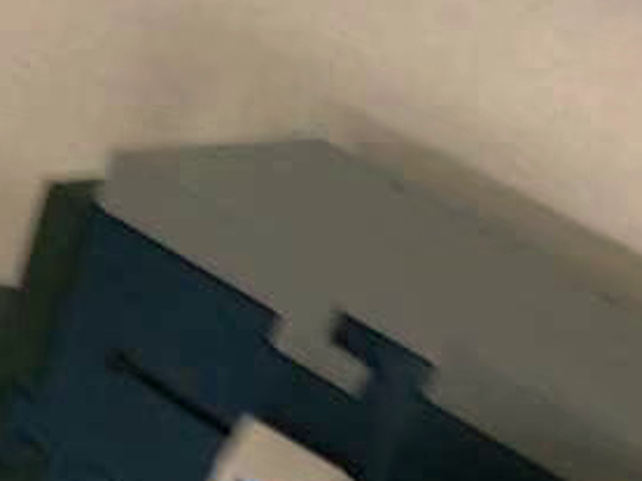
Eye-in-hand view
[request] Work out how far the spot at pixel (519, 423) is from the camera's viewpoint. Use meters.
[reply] roughly 0.14 m
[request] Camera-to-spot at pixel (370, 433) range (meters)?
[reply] roughly 0.14 m
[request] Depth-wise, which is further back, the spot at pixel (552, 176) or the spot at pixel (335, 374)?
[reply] the spot at pixel (552, 176)
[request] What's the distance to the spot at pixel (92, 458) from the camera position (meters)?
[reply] roughly 0.17 m
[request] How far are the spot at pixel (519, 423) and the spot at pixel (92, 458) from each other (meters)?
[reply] roughly 0.08 m
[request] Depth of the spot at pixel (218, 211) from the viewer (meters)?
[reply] roughly 0.15 m
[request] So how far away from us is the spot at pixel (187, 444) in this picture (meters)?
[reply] roughly 0.16 m
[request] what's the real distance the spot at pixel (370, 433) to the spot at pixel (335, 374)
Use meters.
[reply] roughly 0.01 m
